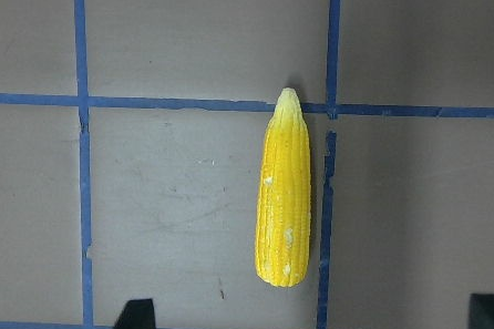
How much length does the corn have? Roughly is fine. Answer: It's 18 centimetres long.
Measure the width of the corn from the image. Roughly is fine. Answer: I'd put it at 5 centimetres.
